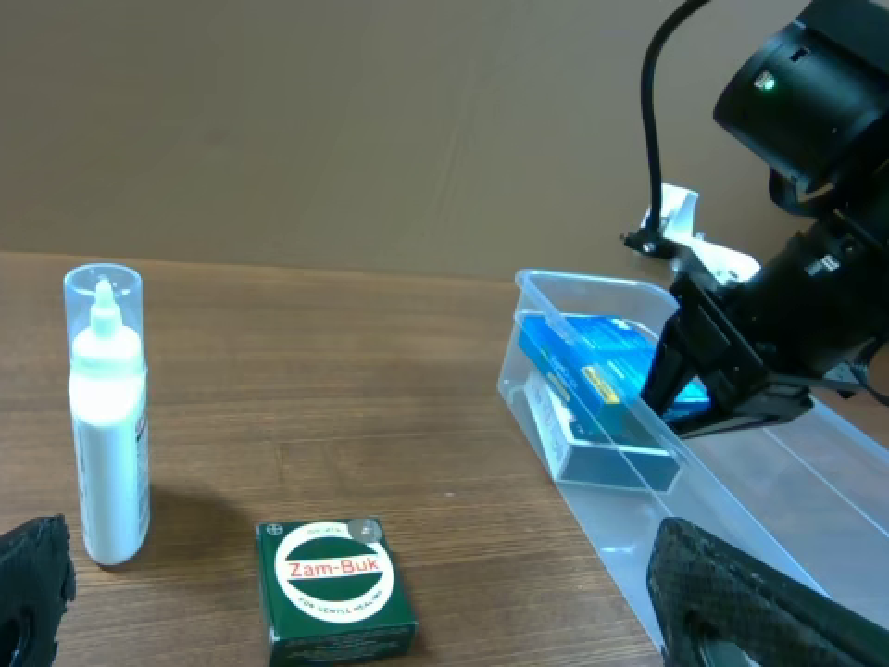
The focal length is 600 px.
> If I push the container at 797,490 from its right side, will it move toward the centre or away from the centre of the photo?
Toward the centre.
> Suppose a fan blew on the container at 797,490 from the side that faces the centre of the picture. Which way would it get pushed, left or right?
Right.
